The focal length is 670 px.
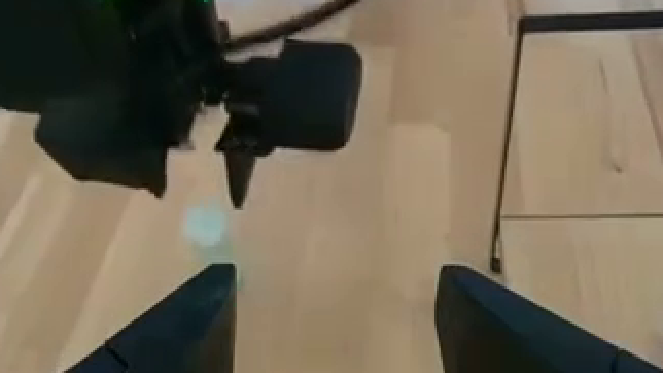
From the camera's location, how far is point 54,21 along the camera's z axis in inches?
7.82

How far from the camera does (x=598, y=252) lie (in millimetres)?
376

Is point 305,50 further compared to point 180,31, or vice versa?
point 305,50

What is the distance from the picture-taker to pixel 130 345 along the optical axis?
7.6cm

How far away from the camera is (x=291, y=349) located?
0.401 m

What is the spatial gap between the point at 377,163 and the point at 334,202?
4.8 centimetres

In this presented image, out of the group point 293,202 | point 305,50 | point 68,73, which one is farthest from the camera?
point 293,202

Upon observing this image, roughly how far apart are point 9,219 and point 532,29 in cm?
40.1

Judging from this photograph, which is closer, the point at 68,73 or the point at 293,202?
the point at 68,73

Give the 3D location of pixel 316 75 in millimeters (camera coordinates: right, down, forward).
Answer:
(-8, -51, 306)

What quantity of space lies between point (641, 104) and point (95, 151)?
1.369 ft

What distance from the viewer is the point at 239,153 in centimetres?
32.1

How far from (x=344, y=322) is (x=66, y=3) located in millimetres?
271

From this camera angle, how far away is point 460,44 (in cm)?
58.8

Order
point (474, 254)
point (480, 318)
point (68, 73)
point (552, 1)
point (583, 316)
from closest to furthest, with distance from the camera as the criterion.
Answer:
point (480, 318), point (68, 73), point (583, 316), point (474, 254), point (552, 1)

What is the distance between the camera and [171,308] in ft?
0.288

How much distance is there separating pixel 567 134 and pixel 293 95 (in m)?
0.276

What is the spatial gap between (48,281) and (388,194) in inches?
9.71

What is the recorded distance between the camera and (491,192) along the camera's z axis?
0.471 metres

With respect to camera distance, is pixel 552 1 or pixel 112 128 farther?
pixel 552 1

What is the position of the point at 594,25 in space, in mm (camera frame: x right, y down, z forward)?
(112, -69, 295)

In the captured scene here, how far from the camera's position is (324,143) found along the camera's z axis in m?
0.301

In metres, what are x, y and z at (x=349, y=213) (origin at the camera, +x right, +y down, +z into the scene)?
(0.011, 0.019, 0.470)
